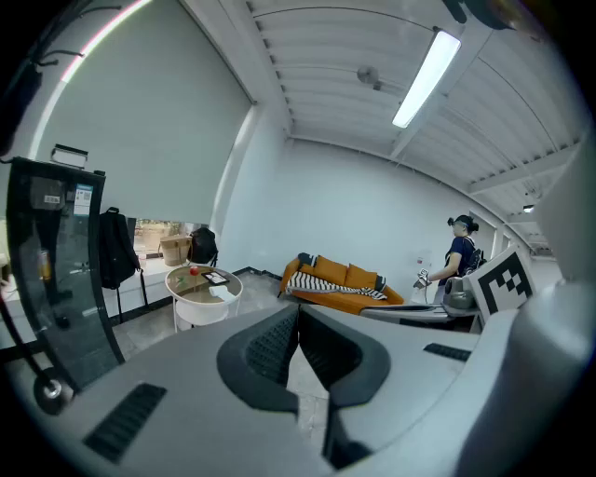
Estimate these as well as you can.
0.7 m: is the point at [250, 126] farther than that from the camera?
Yes.
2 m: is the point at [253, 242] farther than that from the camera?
Yes.
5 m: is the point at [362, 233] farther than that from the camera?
No.
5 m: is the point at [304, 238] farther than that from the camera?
No.
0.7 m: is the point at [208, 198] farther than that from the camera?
Yes.
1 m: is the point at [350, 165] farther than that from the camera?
Yes.
